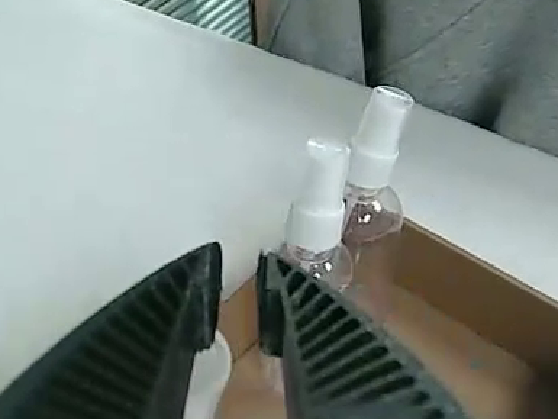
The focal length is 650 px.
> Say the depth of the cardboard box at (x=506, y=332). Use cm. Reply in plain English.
35 cm, roughly.
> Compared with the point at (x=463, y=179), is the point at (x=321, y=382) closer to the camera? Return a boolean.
True
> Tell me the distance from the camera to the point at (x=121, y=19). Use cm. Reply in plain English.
About 60 cm.
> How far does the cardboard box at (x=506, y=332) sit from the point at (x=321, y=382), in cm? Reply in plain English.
They're about 29 cm apart.
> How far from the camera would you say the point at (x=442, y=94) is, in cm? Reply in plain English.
The camera is 51 cm from the point at (x=442, y=94).
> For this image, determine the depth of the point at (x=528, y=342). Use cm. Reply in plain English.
Depth: 35 cm.
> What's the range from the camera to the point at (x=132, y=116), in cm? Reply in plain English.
Looks like 50 cm.
